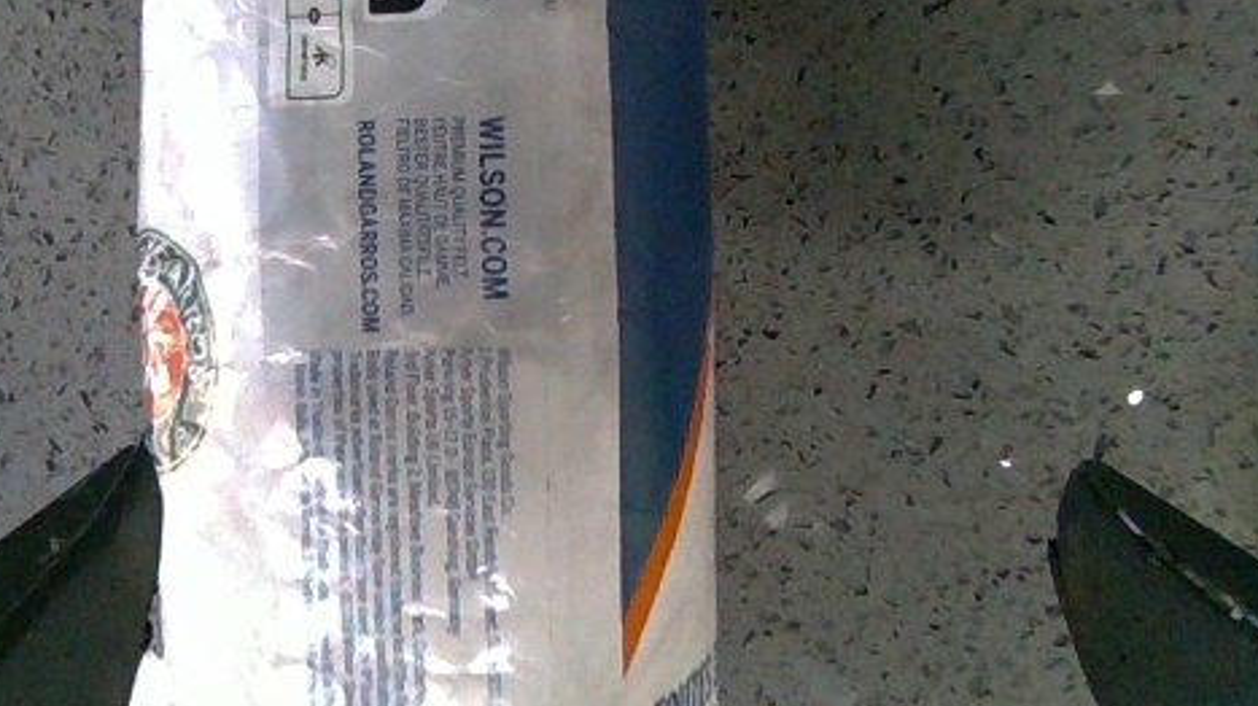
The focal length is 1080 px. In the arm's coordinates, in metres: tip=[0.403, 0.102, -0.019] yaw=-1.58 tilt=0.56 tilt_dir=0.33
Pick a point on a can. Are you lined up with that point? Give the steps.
Can: at (429, 243)
Going straight down, the gripper lands at: (604, 449)
Offset right in the image ≈ -0.019 m
Offset up in the image ≈ 0.023 m
Image right, in the arm's axes = (cos(yaw), sin(yaw)) = (cos(-1.58), sin(-1.58)) = (-0.009, -1.000)
Image up, in the arm's axes = (-sin(yaw), cos(yaw)) = (1.000, -0.009)
Move = offset right × image right + offset up × image up = -0.019 × (-0.009, -1.000) + 0.023 × (1.000, -0.009) = (0.023, 0.019) m
Target = tip + move = (0.403, 0.102) + (0.023, 0.019) = (0.426, 0.121) m
Distance to move = √(0.023² + 0.019²) = 0.030 m
Lined up (within 0.02 m)? 0.030 ≥ 0.02, so no
